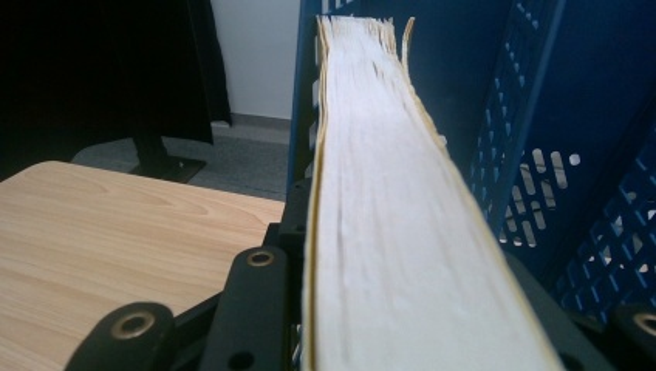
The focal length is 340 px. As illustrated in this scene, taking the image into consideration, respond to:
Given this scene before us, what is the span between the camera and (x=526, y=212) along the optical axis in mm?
245

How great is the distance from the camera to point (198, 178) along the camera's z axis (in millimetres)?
1595

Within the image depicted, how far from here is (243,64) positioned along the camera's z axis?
5.914ft

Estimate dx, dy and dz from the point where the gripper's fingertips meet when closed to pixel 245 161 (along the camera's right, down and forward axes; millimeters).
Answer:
(-426, -126, 1597)

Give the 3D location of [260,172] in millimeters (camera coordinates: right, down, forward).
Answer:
(-322, -61, 1628)

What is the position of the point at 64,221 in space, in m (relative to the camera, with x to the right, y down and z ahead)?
(-0.293, 0.041, 0.371)

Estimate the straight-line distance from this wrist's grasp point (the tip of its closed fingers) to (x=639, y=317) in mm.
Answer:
73

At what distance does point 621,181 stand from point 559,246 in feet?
0.223

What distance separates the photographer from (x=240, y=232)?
0.354 metres

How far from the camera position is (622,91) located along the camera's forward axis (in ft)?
0.612

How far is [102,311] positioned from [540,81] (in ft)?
1.112

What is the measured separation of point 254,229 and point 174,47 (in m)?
1.119

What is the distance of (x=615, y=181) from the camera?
20.2 centimetres

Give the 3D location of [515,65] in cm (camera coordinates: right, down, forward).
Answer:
(8.2, -5.2, 14.5)

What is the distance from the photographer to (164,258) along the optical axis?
1.067 ft

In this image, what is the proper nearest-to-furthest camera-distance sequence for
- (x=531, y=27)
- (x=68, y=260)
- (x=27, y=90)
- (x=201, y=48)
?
(x=531, y=27) → (x=68, y=260) → (x=27, y=90) → (x=201, y=48)

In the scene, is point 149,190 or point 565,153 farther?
point 149,190

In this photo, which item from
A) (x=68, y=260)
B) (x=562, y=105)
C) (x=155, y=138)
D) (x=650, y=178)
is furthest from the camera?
(x=155, y=138)

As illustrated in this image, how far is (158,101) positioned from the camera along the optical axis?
1.373m

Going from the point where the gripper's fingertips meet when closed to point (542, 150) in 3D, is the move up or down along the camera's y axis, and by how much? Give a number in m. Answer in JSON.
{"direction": "up", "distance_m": 0.029}

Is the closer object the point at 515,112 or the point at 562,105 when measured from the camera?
the point at 515,112

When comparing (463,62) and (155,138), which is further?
(155,138)

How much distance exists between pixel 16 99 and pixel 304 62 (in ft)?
4.687

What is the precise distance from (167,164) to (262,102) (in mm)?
623

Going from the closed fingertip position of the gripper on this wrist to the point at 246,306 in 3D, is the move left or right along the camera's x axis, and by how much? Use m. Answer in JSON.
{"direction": "left", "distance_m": 0.023}

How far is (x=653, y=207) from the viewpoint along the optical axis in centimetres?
17.2

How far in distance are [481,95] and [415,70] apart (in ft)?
0.144
